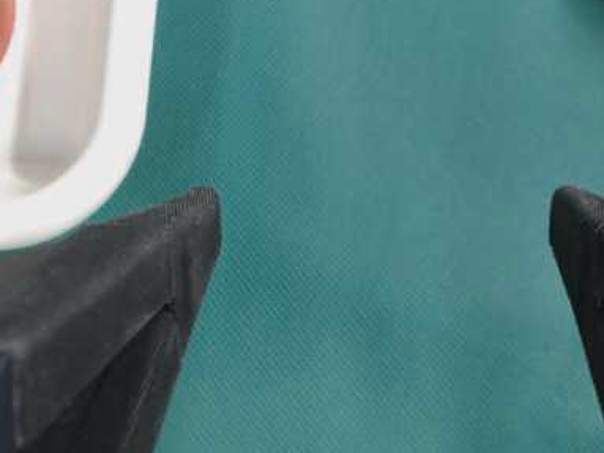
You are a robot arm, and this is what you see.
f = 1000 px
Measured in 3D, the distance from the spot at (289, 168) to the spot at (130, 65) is 2.2 inches.
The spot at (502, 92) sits 10.6 inches from the camera.
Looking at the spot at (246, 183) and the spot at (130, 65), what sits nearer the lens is the spot at (130, 65).
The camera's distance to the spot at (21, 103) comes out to 10.5 inches.
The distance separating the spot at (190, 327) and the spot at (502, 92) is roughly 5.5 inches.
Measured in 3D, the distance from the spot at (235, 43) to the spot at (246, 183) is 1.5 inches.
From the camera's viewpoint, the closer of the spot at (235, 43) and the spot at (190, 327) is the spot at (190, 327).
